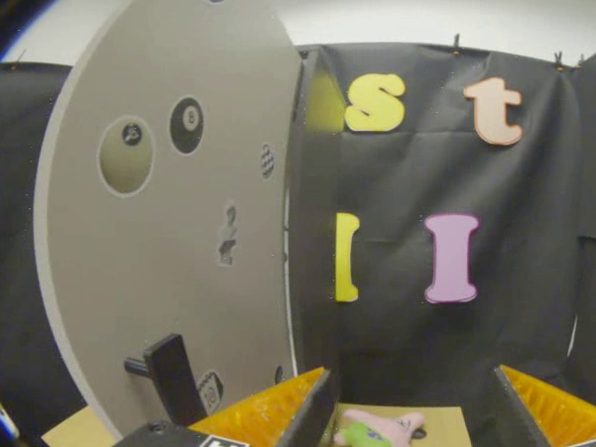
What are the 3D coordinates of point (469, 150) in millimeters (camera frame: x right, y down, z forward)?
(500, -269, 845)

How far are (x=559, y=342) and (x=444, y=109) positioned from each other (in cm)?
96.4

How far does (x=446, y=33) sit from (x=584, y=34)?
24.89 inches

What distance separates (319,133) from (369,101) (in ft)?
1.781

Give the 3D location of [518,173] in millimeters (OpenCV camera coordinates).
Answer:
(635, -188, 775)

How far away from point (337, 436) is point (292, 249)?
556 mm

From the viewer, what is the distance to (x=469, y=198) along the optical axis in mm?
848

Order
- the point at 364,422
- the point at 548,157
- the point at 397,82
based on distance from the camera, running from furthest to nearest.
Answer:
the point at 397,82, the point at 548,157, the point at 364,422

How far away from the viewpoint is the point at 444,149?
873mm

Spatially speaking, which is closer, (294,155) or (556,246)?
(294,155)

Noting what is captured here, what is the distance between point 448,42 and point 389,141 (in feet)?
1.758

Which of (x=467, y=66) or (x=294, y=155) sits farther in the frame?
(x=467, y=66)

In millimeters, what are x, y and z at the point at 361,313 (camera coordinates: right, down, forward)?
(194, 333, 980)

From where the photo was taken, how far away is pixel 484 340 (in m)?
0.820

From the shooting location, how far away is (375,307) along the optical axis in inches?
37.91

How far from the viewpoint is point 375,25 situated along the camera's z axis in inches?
40.31

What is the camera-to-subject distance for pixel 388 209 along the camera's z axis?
0.952 m

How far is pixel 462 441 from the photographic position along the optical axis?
56.5 cm

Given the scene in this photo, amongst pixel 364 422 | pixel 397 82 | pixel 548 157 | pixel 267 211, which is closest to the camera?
pixel 267 211

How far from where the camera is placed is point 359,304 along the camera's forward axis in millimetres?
983

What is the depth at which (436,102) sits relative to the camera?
893 millimetres

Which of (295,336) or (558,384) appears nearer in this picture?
(295,336)

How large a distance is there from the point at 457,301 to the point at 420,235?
26.7 centimetres
